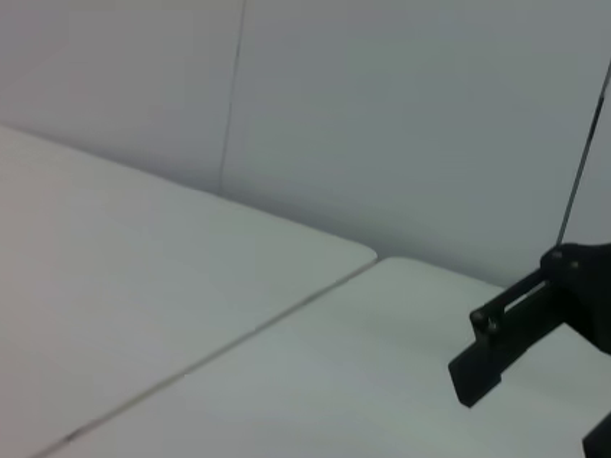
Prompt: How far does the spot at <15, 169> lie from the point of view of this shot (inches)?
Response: 37.5 in

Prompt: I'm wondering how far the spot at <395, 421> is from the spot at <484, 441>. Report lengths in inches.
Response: 2.4 in

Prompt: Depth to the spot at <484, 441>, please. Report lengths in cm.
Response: 57.4 cm

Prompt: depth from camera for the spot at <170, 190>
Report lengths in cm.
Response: 97.8 cm

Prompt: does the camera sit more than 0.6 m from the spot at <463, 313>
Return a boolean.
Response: true

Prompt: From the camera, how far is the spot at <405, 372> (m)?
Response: 0.654 m

